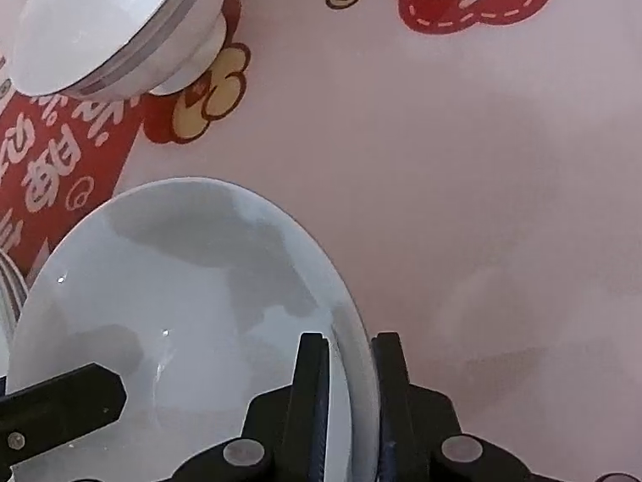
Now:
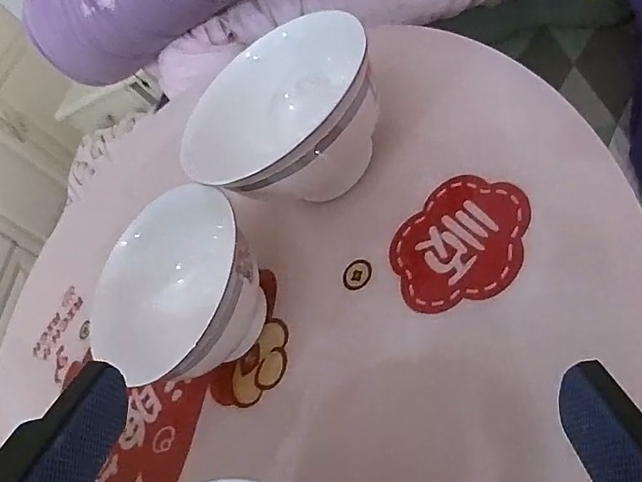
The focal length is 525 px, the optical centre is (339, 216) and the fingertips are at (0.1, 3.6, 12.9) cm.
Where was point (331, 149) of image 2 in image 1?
out of view
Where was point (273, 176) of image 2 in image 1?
out of view
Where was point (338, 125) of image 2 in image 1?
out of view
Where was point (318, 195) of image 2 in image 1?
out of view
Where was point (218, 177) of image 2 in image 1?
out of view
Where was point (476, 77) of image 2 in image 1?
out of view
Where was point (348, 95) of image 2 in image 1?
out of view
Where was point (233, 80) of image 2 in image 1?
out of view
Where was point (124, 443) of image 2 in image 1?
[31, 205]
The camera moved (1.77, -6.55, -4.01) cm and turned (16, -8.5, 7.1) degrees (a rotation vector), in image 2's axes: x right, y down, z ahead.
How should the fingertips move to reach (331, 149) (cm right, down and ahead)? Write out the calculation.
Match in image 1: out of view, so can't triangulate
Estimated depth: about 25.2 cm
Right of the camera = (x - centre x) * depth / focal length = (331 - 339) * 25.2 / 525 = -0.4 cm
Down from the camera = (y - centre y) * depth / focal length = (149 - 216) * 25.2 / 525 = -3.2 cm
From the fingertips = (right, down, depth) - fingertips = (-0.4, -3.2, 25.2) - (0.1, 3.6, 12.9) = (-0.5, -6.8, 12.3) cm
Between the fingers? no
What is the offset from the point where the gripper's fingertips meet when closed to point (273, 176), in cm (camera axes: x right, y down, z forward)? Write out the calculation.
Match in image 1: out of view, so can't triangulate
Estimated depth: about 24.6 cm
Right of the camera = (x - centre x) * depth / focal length = (273 - 339) * 24.6 / 525 = -3.1 cm
Down from the camera = (y - centre y) * depth / focal length = (176 - 216) * 24.6 / 525 = -1.9 cm
From the fingertips = (right, down, depth) - fingertips = (-3.1, -1.9, 24.6) - (0.1, 3.6, 12.9) = (-3.2, -5.5, 11.7) cm
Between the fingers? no
